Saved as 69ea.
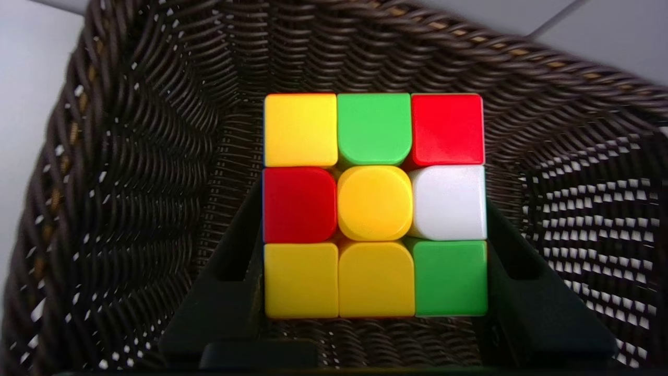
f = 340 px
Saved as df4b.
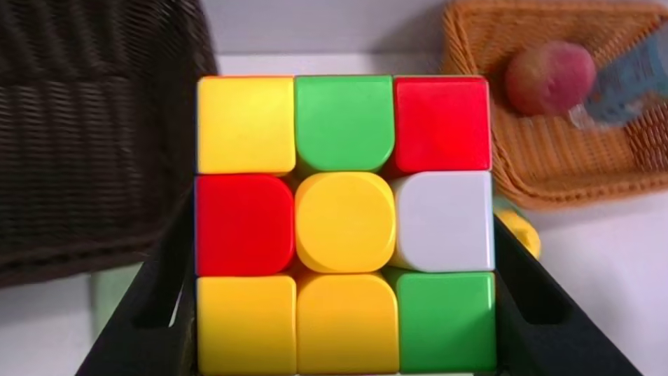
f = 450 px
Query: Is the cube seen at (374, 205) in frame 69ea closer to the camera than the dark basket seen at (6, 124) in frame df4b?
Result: yes
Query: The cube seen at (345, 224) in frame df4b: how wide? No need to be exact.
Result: 2 cm
